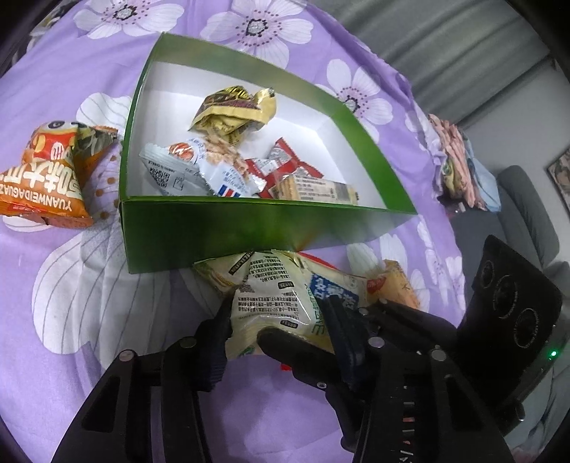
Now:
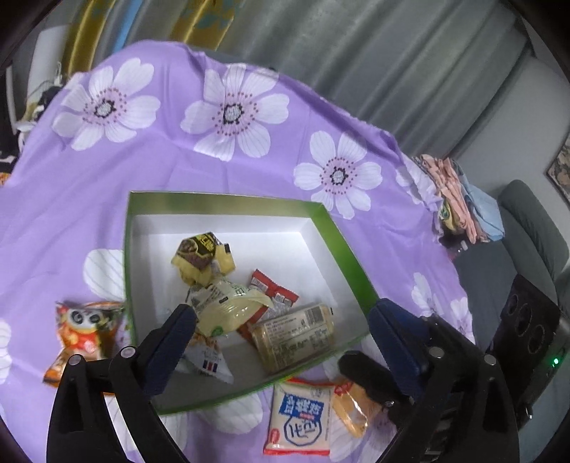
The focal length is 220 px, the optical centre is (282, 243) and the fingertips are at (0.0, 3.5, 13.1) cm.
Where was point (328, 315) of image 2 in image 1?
[354, 197]
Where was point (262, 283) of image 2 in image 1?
[285, 153]
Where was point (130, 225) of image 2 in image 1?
[148, 69]
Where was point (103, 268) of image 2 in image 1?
[102, 108]
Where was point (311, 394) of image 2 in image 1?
[344, 281]
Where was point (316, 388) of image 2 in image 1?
[349, 276]
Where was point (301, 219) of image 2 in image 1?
[322, 116]
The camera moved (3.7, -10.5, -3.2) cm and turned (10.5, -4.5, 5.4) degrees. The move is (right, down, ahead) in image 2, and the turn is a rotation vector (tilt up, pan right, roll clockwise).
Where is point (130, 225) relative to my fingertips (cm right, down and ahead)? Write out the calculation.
Match in image 1: (148, 69)
Lens distortion: too large to triangulate
Estimated depth ≈ 18.5 cm
Right of the camera ≈ -15.6 cm
Down from the camera ≈ -1.8 cm
From the fingertips = (right, down, depth) - fingertips = (-15.6, -1.8, 18.5) - (0.0, 3.5, 13.1) = (-15.6, -5.3, 5.4) cm
Between the fingers? no
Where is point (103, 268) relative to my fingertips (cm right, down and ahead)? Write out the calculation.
Match in image 1: (102, 108)
Lens distortion: too large to triangulate
Estimated depth ≈ 17.7 cm
Right of the camera ≈ -19.3 cm
Down from the camera ≈ 2.7 cm
From the fingertips = (right, down, depth) - fingertips = (-19.3, 2.7, 17.7) - (0.0, 3.5, 13.1) = (-19.3, -0.8, 4.6) cm
Between the fingers? no
